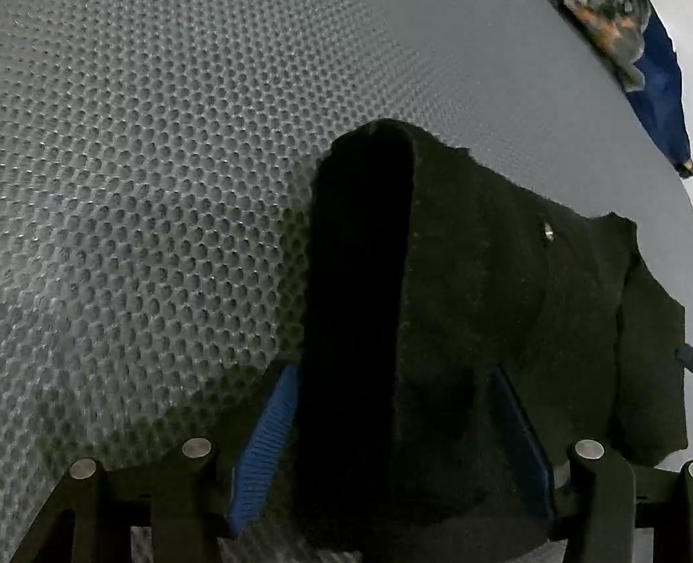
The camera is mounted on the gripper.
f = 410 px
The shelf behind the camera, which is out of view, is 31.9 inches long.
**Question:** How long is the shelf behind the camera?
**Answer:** The shelf is 31.9 inches long.

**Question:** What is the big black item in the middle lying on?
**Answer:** It is lying on a grey surface with a dimpled texture.

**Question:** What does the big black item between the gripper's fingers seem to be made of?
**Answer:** It seems to be made of fabric.

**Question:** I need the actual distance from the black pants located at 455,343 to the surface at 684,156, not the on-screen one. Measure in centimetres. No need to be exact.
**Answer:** Estimated: 85 centimeters.

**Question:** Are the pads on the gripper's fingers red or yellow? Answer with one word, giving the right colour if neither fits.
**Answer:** Blue

